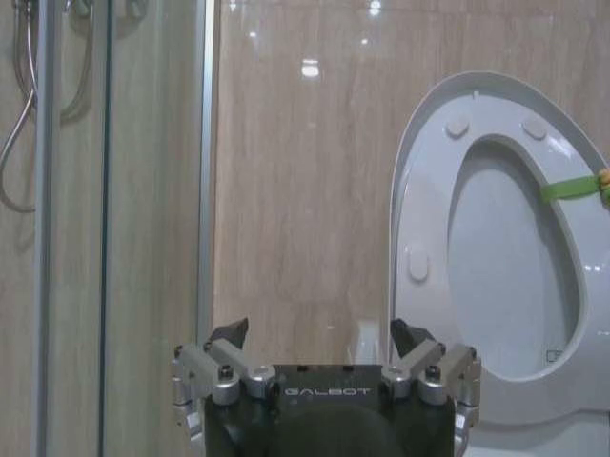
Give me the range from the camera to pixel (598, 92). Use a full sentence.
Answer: From the lens, pixel (598, 92) is about 79.9 cm away.
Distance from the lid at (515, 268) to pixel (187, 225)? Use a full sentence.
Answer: The actual distance between pixel (187, 225) and the lid at (515, 268) is close to 70.3 cm.
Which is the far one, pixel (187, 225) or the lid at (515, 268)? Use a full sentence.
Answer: Depth comparison of pixel (187, 225) and the lid at (515, 268): the farther is pixel (187, 225).
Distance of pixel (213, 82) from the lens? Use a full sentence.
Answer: Along the camera's viewing axis, pixel (213, 82) is 80.2 cm out.
